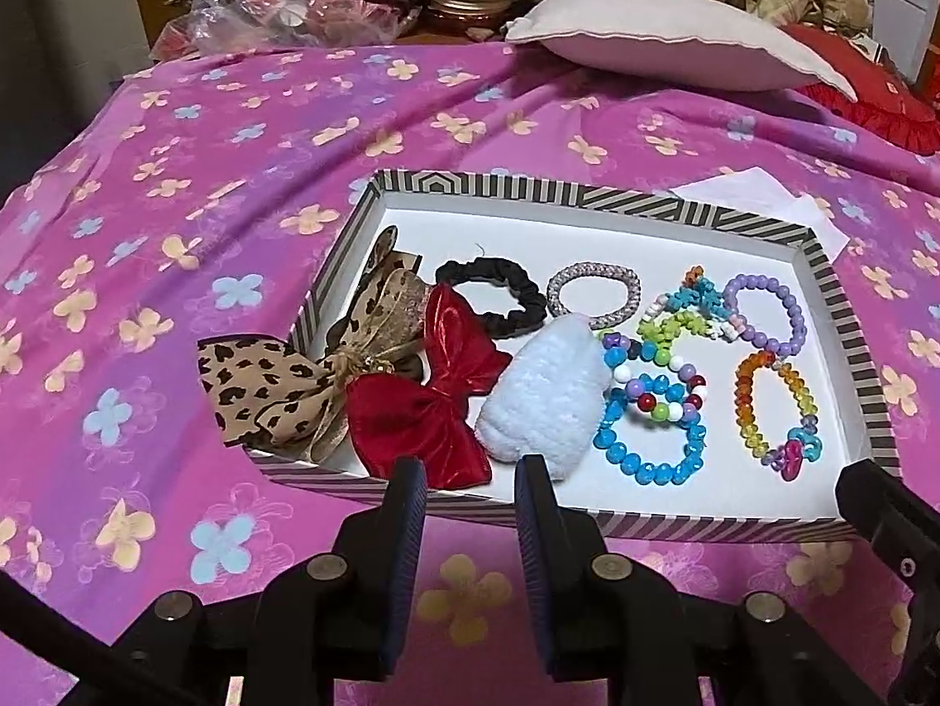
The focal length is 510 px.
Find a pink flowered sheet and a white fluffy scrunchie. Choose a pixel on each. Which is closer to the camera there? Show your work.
Pink flowered sheet: at (276, 137), depth: about 47.4 cm
White fluffy scrunchie: at (543, 406), depth: about 21.5 cm
Compare the depths: 21.5 < 47.4
Closer: white fluffy scrunchie
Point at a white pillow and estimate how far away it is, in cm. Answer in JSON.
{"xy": [658, 33], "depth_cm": 43.4}
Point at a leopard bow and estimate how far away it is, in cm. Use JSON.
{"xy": [276, 399], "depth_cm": 21.3}
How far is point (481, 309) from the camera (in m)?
0.312
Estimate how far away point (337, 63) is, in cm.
60.9
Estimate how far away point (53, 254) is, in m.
0.370
